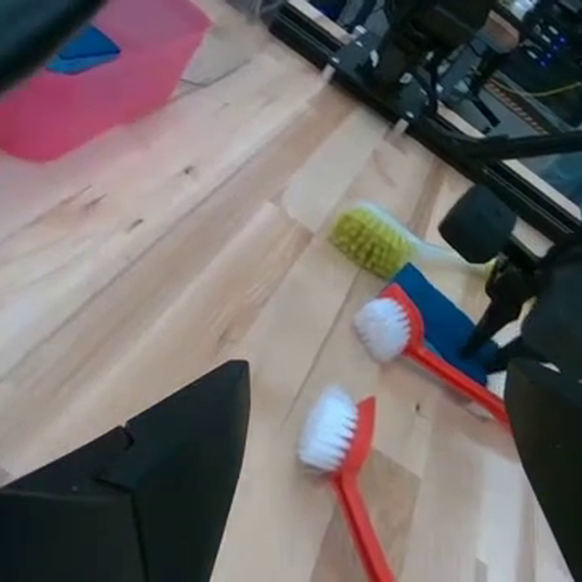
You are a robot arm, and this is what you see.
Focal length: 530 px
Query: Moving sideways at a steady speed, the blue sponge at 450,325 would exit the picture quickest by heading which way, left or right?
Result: Right.
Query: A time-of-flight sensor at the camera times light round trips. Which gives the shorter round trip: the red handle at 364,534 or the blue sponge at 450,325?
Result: The red handle.
